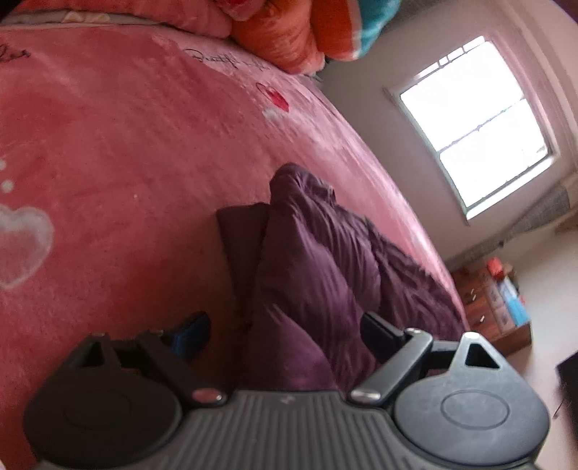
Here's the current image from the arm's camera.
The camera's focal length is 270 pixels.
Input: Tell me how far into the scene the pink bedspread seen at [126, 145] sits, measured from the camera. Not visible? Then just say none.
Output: Approx. 15.4 cm
